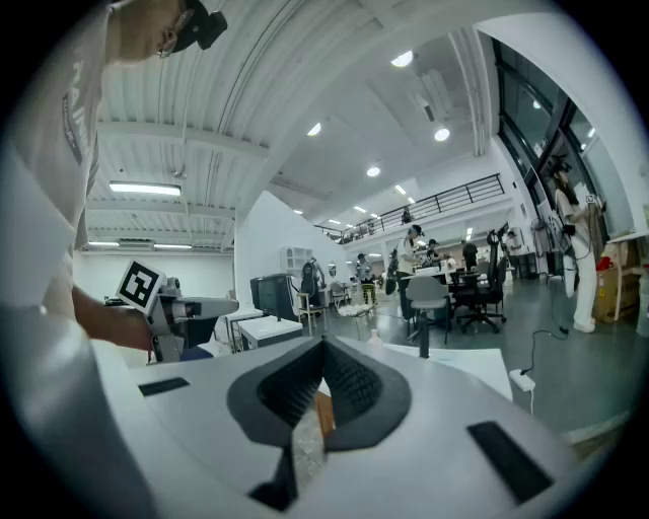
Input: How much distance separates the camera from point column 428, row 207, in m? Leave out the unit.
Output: 5.22
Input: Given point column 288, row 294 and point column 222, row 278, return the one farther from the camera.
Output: point column 222, row 278
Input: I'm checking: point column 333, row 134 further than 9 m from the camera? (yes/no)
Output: no
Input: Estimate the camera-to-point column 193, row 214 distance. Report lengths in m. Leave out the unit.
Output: 2.46
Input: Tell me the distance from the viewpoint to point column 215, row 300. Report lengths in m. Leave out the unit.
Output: 0.21
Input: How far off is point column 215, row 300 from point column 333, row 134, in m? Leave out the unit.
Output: 5.87
